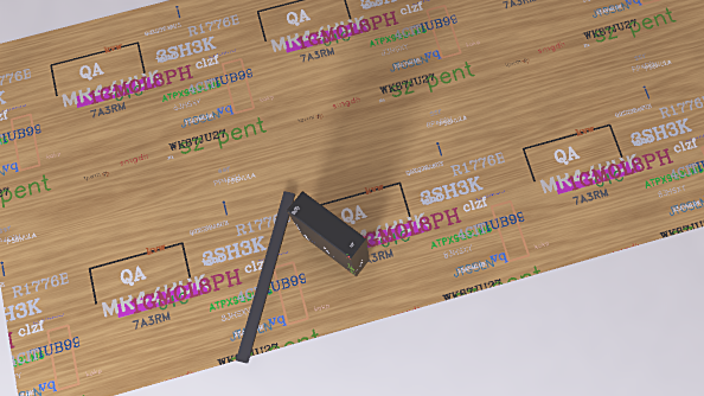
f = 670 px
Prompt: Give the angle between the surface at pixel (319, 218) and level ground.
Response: 0°

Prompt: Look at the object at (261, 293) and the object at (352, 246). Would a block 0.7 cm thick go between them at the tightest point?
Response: yes

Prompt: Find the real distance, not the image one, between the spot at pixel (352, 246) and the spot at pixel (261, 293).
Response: 12.2 cm

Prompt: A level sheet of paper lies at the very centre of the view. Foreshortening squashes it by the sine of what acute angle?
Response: 76°

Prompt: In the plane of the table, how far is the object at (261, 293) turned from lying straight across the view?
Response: 76°

